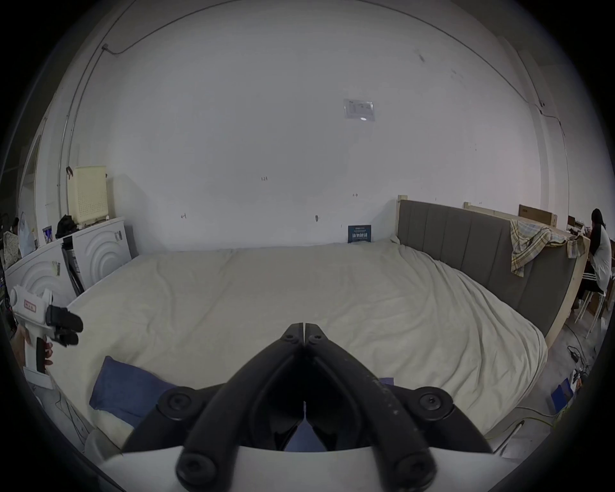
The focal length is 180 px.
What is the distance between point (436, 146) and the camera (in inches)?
43.86

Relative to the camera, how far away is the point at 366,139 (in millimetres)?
1090

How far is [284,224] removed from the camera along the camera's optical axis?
1.22 m

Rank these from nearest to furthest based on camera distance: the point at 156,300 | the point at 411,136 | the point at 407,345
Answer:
the point at 407,345 < the point at 156,300 < the point at 411,136

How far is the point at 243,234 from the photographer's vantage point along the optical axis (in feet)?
3.99

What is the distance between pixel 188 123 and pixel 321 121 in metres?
0.98

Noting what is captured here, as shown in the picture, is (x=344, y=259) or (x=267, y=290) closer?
(x=267, y=290)

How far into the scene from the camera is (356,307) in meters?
0.54

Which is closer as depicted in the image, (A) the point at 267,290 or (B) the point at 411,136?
(A) the point at 267,290

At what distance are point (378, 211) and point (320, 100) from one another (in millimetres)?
903

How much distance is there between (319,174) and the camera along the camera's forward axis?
3.754 feet

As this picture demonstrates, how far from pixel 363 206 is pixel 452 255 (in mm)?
707

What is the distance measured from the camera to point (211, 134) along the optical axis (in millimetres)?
994

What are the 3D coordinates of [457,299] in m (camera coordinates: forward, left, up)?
(0.472, -0.517, -0.181)

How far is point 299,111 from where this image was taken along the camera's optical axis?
1.00m

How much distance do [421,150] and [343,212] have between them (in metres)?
0.84

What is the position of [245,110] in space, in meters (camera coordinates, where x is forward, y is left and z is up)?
(0.971, 0.423, 0.926)

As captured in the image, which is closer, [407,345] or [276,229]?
[407,345]

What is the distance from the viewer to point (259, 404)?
0.148 ft

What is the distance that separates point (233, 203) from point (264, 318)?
906 millimetres

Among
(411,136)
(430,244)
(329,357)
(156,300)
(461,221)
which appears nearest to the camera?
(329,357)

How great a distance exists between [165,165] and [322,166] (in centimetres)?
118.1

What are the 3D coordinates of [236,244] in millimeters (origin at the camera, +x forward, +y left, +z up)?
(1233, 505, 13)
